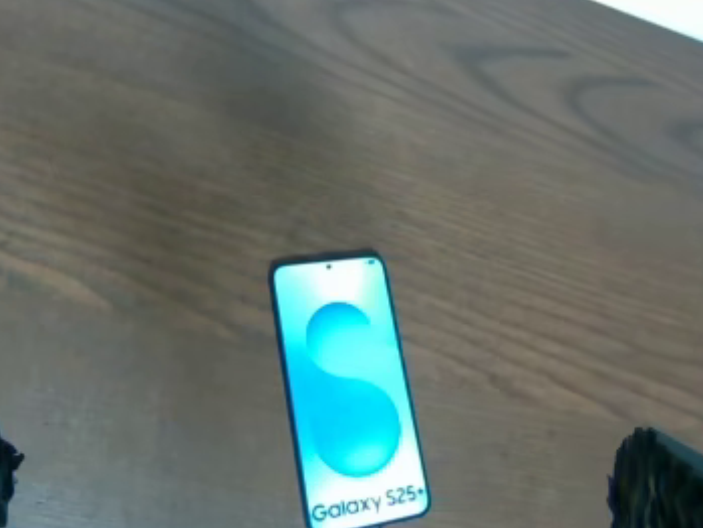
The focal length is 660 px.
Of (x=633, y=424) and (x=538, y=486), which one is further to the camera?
(x=633, y=424)

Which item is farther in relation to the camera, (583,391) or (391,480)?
(583,391)

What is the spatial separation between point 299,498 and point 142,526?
86 millimetres

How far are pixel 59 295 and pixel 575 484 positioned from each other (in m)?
0.339

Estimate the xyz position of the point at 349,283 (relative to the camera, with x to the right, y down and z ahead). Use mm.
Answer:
(-2, 12, 409)

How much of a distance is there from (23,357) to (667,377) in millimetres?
424

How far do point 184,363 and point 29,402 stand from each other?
0.084m

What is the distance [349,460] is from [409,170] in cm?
19.7

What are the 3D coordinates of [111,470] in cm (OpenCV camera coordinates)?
(-12.8, 11.0, 34.5)

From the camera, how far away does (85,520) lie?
13.18 inches

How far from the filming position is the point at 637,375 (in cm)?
47.1

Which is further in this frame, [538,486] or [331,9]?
[331,9]

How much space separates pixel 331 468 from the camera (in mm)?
378

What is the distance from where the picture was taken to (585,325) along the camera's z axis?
0.469 meters

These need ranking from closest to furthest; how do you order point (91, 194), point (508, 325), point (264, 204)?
point (91, 194) < point (264, 204) < point (508, 325)

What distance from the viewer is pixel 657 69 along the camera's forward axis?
0.565m

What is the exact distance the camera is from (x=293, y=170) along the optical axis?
1.403 feet

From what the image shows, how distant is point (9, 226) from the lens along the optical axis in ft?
1.181

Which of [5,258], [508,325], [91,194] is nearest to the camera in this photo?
[5,258]

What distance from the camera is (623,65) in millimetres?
554

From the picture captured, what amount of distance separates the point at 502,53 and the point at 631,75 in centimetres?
12.2

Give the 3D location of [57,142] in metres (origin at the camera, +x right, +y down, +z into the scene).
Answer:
(-0.178, -0.073, 0.381)

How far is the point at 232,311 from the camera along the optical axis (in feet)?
1.277
